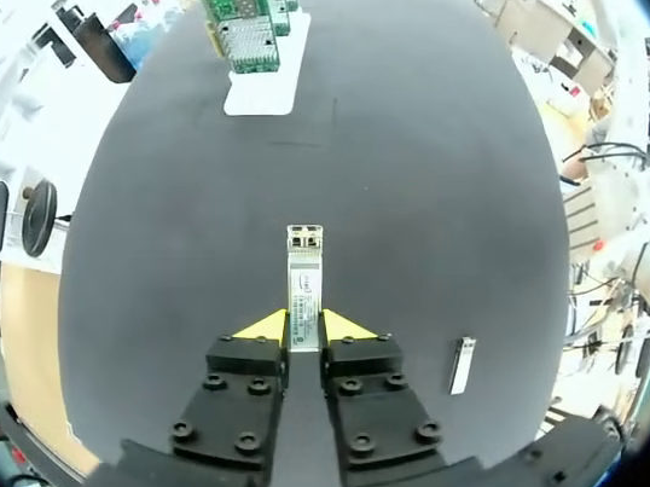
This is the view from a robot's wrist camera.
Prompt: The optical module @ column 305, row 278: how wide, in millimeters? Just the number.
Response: 14

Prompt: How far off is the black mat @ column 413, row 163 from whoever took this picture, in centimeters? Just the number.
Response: 23.6

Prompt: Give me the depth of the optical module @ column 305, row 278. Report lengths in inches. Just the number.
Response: 4.1

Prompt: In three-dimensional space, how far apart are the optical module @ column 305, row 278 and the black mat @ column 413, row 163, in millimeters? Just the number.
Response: 190

